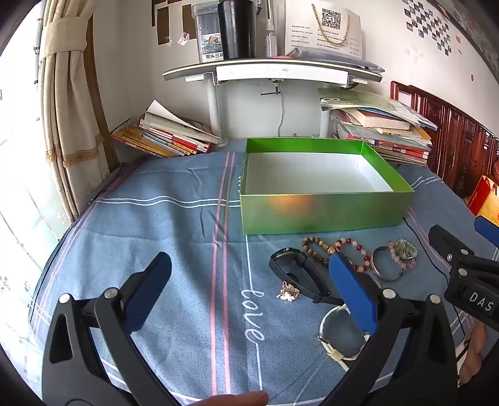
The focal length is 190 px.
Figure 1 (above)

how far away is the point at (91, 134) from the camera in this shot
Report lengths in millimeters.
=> 322 mm.
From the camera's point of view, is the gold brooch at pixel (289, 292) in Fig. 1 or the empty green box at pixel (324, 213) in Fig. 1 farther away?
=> The empty green box.
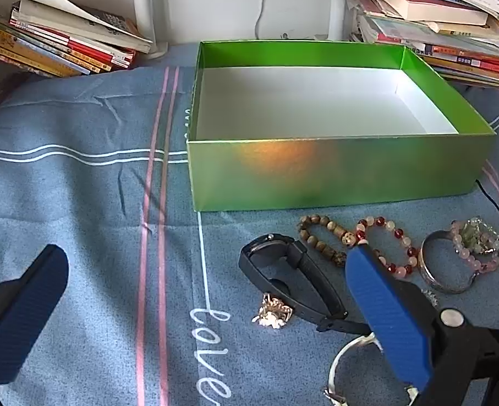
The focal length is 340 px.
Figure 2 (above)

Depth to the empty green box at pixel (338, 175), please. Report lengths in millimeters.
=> 259 mm.
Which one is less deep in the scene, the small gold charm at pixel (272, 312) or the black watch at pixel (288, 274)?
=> The small gold charm.
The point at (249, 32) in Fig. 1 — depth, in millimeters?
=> 272 mm.
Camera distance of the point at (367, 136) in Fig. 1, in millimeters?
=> 389 mm.
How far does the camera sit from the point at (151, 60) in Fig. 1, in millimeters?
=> 452 mm.
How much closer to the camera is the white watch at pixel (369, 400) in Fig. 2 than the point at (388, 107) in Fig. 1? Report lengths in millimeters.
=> 146 mm.
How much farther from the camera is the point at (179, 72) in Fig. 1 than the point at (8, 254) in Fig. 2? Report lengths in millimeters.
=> 51 mm.
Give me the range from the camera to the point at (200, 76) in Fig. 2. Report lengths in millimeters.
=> 338 mm.
